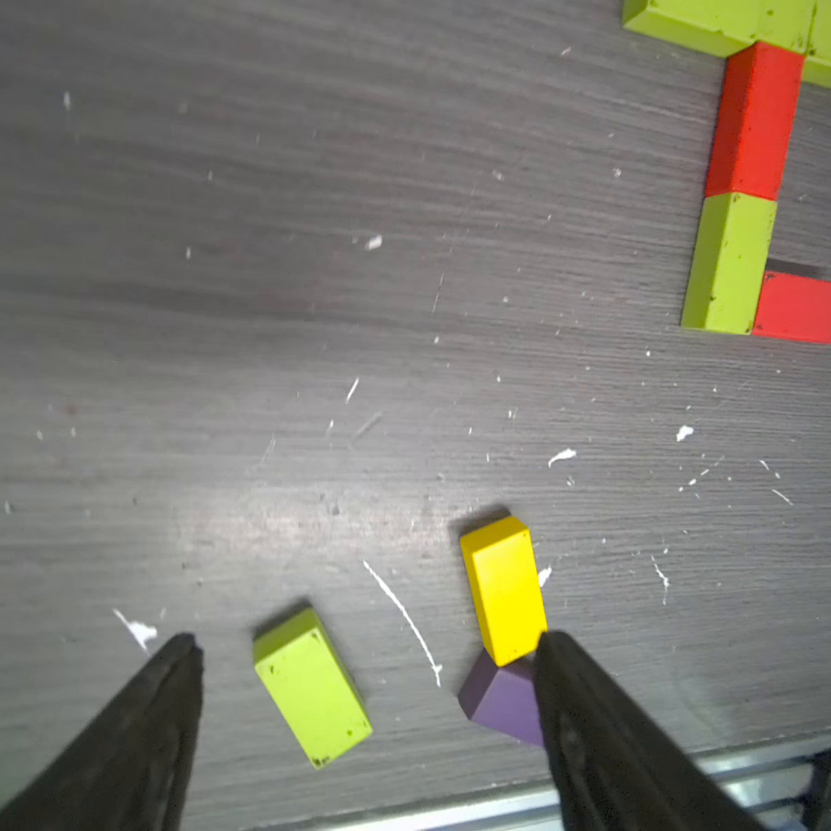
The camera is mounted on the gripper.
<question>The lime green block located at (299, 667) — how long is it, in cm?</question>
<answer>I'd say 6.3 cm.</answer>
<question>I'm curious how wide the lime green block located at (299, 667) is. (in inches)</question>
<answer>1.2 in wide.</answer>
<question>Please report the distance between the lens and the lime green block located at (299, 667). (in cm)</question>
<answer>It's roughly 19.6 cm from the lens.</answer>
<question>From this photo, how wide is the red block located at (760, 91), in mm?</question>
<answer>Maybe 33 mm.</answer>
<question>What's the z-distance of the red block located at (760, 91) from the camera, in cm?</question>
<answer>Somewhere near 20.6 cm.</answer>
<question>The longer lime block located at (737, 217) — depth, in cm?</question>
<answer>Somewhere near 21.4 cm.</answer>
